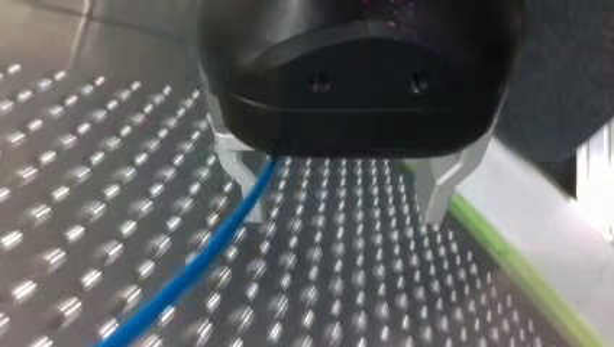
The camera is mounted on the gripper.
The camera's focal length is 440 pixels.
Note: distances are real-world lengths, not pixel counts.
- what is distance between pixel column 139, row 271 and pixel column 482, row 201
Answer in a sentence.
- The distance of pixel column 139, row 271 from pixel column 482, row 201 is about 0.348 m.
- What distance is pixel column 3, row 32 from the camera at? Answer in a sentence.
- The z-distance from the camera to pixel column 3, row 32 is 0.223 m.
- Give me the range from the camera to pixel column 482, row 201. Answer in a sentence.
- The estimated depth of pixel column 482, row 201 from the camera is 0.425 m.
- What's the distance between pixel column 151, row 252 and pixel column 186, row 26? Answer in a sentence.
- Measured in 3D, the distance from pixel column 151, row 252 to pixel column 186, row 26 is 0.239 m.
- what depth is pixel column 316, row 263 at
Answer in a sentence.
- The depth of pixel column 316, row 263 is 0.223 m.
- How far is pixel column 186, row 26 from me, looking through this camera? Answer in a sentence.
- The distance between the lens and pixel column 186, row 26 is 0.352 m.
